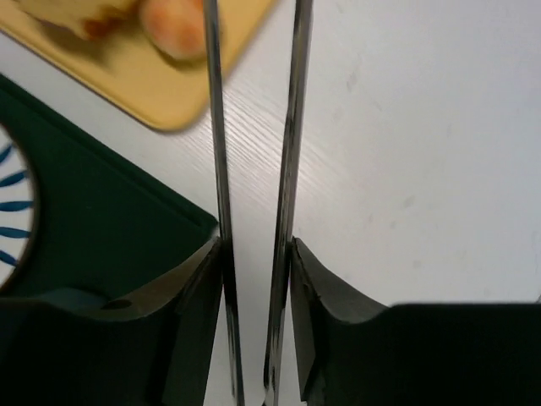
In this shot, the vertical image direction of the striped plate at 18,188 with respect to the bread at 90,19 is down.
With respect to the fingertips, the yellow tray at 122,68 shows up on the left side of the frame.
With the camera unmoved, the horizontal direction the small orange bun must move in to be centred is right.
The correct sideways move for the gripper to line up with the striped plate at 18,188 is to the left.
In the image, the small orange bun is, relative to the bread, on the right.
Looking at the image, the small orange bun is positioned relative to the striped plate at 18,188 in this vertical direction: up.
